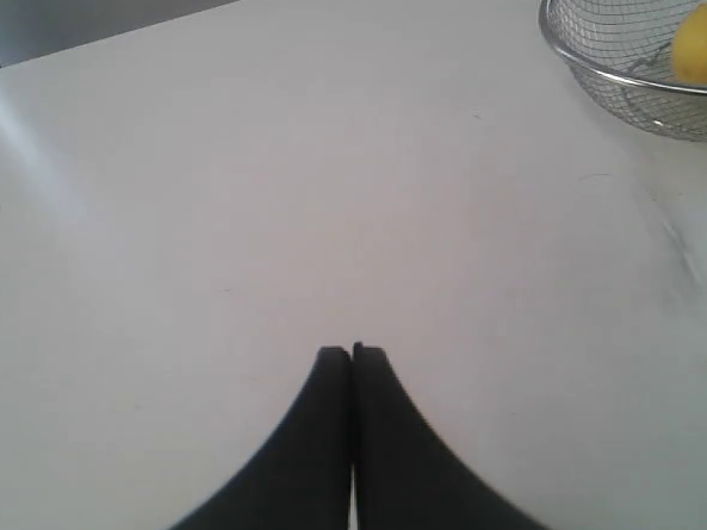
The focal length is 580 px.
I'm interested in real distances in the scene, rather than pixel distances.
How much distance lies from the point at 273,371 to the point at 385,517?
0.698 ft

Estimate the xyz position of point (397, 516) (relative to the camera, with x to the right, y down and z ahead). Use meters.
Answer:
(0.005, 0.027, 0.065)

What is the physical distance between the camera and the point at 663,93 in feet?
0.984

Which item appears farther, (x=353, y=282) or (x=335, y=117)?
(x=335, y=117)

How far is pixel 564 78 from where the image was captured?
0.399 m

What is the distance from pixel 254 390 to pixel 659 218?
0.212 m

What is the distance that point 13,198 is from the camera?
1.397ft

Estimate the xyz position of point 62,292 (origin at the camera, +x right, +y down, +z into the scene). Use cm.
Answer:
(-16.8, 1.6, 34.0)

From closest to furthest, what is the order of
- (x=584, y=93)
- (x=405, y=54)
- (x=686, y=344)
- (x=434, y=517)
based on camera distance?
(x=434, y=517) < (x=686, y=344) < (x=584, y=93) < (x=405, y=54)

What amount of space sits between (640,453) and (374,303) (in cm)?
12.6

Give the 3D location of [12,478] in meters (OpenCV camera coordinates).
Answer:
(-0.148, 0.092, 0.260)

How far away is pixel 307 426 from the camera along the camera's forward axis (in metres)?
0.086

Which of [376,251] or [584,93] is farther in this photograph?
[584,93]

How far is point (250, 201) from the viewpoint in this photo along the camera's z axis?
1.201 feet

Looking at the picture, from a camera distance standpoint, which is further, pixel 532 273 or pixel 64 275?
pixel 64 275

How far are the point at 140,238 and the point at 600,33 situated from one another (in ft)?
1.075

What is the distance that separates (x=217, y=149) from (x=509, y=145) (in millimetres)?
203

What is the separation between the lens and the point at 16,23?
762mm

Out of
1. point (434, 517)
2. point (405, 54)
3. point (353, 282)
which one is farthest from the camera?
point (405, 54)

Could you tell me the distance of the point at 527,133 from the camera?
36.2 cm

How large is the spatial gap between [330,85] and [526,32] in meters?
0.157

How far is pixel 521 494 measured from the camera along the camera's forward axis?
0.219m

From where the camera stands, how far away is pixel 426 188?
344 mm
